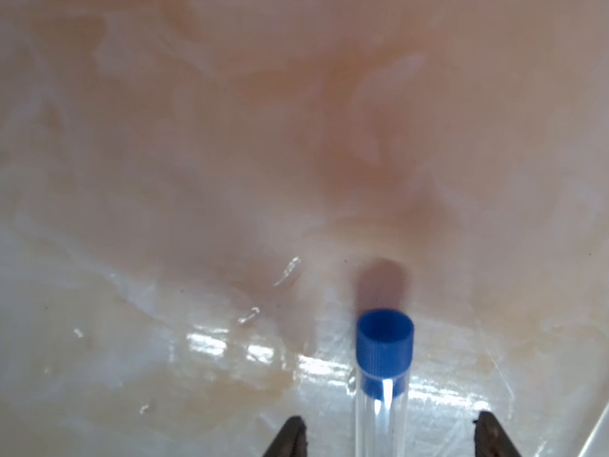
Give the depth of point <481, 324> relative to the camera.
Somewhere near 10.5 centimeters.

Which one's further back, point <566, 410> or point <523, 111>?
It's point <566, 410>.

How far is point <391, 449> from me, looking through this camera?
Maybe 12.3 centimeters.

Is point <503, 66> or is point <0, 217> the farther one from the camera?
Point <0, 217> is further away.

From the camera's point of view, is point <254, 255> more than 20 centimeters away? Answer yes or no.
No.

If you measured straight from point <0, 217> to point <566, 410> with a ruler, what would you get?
Roughly 16.8 centimeters in a straight line.

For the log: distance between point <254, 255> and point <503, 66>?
I get 7.6 centimeters.

